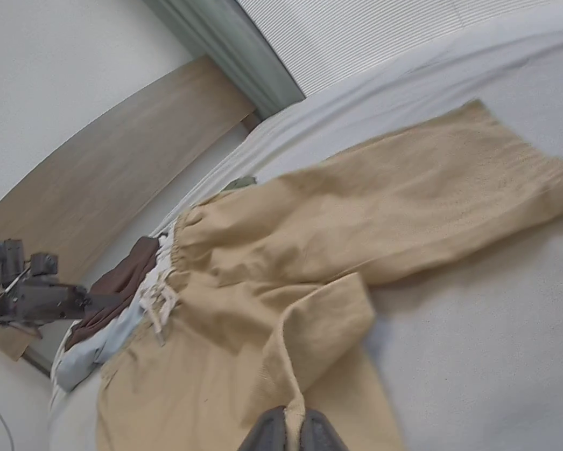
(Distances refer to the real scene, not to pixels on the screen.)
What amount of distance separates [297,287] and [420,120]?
28.1 centimetres

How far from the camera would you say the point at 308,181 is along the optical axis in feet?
1.044

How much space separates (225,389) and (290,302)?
0.282 feet

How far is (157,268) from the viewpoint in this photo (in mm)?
464

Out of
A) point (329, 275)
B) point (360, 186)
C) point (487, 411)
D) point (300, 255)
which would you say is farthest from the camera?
point (360, 186)

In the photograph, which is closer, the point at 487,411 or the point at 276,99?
the point at 487,411

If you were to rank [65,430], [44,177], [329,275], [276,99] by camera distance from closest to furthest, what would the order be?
[329,275], [65,430], [44,177], [276,99]

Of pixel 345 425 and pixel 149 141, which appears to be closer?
pixel 345 425

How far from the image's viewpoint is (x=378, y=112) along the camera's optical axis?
45.0 centimetres

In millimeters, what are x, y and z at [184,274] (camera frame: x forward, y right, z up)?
(368, -134, -65)

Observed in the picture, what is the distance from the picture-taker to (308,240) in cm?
21.6

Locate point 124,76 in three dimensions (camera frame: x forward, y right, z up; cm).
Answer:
(109.8, -69.9, 68.3)

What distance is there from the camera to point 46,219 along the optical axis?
0.789 metres

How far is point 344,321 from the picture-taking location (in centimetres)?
13.1

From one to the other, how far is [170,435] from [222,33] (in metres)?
1.438

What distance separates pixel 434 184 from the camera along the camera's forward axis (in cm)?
19.9

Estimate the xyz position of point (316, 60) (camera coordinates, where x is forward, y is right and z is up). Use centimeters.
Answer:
(123.0, 15.9, 78.2)

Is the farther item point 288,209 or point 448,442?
point 288,209

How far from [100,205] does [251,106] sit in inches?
34.85

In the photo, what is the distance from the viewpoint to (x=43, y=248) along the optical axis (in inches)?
30.39

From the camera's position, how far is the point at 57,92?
2.945 ft

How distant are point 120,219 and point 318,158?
0.821 m

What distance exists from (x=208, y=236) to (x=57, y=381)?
1.412 feet
